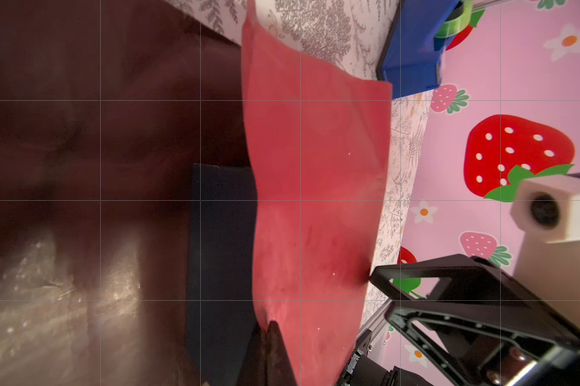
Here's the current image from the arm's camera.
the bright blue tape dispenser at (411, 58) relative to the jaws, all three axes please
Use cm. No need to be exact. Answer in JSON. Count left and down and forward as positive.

{"left_cm": -18, "down_cm": -12, "forward_cm": 26}

